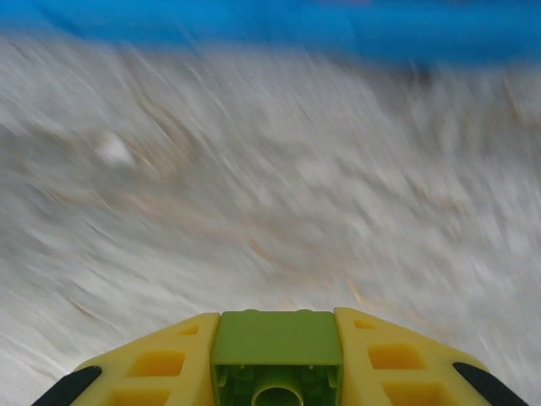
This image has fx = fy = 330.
**From the camera, how far is the lime green lego located at 276,347?**
Approximately 7.7 cm.

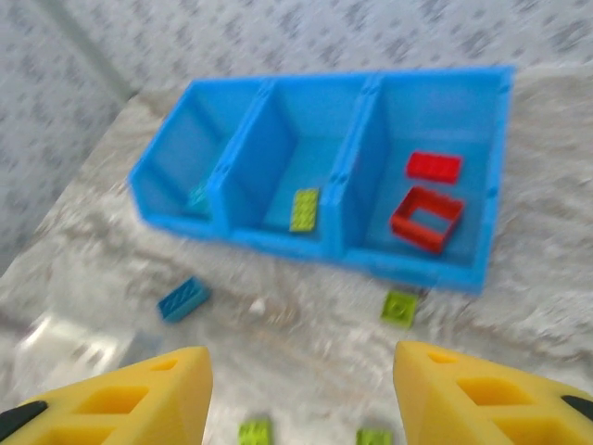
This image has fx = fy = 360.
**From the camera, how far is the spot at 510,269?**
Approximately 38.7 cm.

